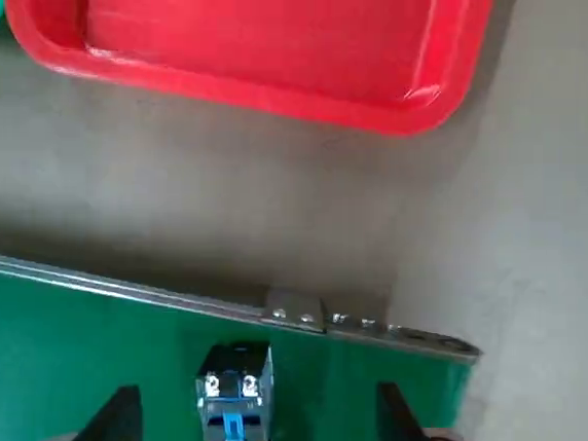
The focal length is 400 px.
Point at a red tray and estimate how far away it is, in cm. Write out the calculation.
Position in the image: (383, 66)
Opposite edges: (49, 67), (474, 67)
Apparent size = 474 - 49 = 425 px
True size ≈ 23.8 cm
Depth = focal length × true size / apparent size = 400 × 23.8 / 425 = 22.4 cm
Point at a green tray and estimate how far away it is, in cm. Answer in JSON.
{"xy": [43, 350], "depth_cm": 21.5}
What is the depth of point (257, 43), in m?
0.24
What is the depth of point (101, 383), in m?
0.22
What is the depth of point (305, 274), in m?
0.27
